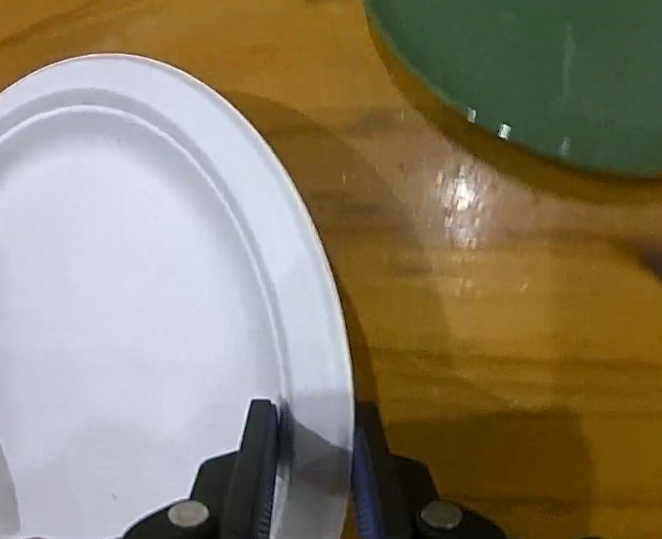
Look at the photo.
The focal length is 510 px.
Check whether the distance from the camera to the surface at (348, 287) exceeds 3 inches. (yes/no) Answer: Yes
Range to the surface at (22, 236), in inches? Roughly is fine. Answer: ~7 inches
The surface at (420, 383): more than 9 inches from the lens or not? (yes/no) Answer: No
